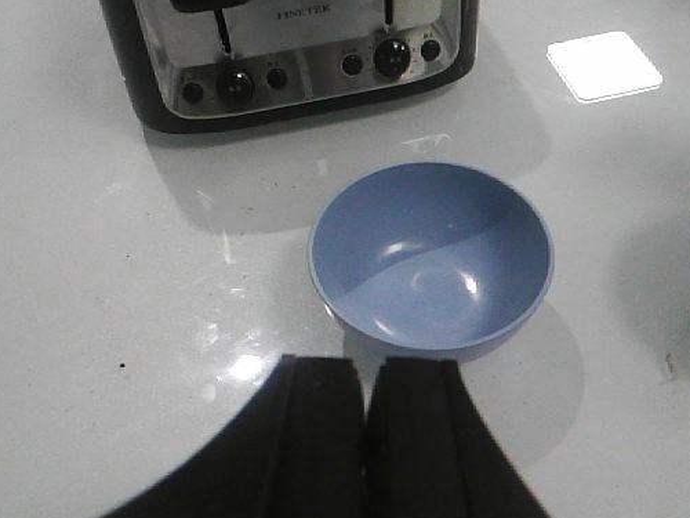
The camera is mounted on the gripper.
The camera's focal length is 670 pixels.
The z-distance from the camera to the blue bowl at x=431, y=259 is 17 inches.
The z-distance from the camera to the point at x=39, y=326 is 17 inches.
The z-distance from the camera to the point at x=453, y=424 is 4 inches.
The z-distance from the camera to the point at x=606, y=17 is 23 inches.
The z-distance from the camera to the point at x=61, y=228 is 19 inches.
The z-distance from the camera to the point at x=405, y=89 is 20 inches.
